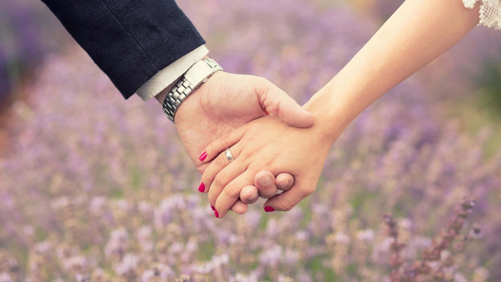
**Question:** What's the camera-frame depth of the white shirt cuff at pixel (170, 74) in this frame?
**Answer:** 0.479m

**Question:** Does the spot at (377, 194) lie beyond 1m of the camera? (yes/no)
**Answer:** no

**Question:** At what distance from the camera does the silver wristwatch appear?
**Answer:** 0.487m

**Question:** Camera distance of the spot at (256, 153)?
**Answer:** 0.475m

